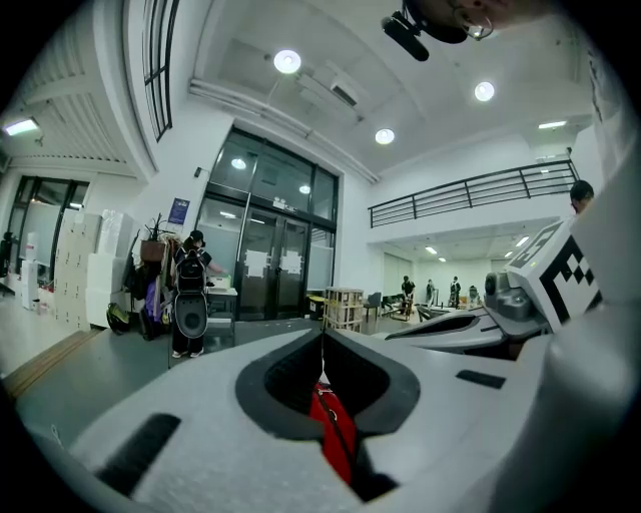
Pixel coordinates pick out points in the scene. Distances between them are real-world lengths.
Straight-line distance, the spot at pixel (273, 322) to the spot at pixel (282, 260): 5 feet.
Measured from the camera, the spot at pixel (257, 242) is 10 feet away.
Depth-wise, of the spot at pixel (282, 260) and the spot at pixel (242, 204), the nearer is the spot at pixel (242, 204).
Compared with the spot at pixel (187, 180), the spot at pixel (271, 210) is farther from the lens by 5 feet.
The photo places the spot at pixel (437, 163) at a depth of 11 feet.
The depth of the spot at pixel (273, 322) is 10 feet.
